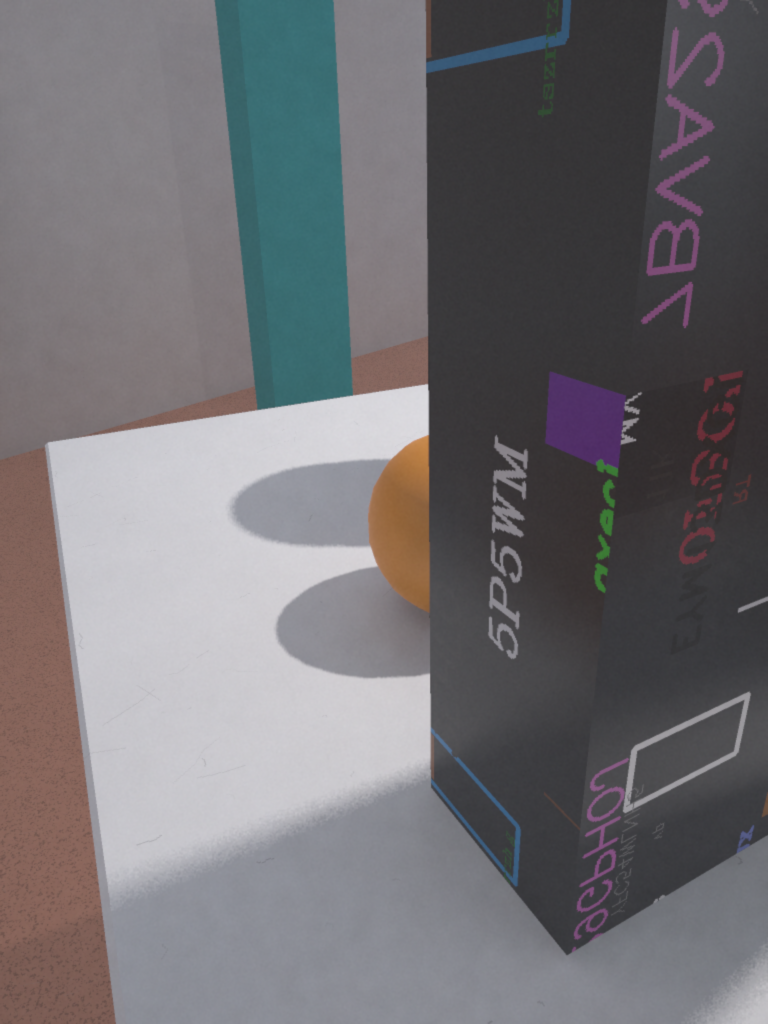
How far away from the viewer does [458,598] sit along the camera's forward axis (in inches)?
6.21

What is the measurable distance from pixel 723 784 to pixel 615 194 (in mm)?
121

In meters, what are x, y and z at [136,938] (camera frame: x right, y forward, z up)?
(-0.051, 0.158, -0.089)

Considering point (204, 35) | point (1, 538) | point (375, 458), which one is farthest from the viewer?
point (204, 35)

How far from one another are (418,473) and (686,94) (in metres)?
0.154

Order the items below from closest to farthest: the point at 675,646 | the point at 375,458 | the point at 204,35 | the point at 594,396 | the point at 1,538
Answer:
the point at 594,396, the point at 675,646, the point at 375,458, the point at 1,538, the point at 204,35

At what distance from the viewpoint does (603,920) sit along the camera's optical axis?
0.503 feet

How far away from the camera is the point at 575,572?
0.399ft

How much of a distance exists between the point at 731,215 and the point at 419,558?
0.149 meters

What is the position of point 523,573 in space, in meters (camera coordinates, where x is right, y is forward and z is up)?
(0.025, 0.135, -0.011)

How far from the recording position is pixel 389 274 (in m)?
4.658

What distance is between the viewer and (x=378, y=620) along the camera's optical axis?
0.265m

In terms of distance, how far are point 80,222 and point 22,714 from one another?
2266 millimetres

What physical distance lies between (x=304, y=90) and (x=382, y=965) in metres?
2.365

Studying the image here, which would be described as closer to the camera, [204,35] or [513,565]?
[513,565]

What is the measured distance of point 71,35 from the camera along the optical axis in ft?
9.671

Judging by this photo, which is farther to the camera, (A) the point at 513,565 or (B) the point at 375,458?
(B) the point at 375,458

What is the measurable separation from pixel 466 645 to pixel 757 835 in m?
0.083

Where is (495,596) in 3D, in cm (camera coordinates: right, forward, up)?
(2.1, 14.5, -1.6)

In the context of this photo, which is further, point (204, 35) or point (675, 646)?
point (204, 35)

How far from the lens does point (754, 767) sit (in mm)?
161

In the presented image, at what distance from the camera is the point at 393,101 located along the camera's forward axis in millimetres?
4316

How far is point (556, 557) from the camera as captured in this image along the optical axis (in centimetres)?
12.5
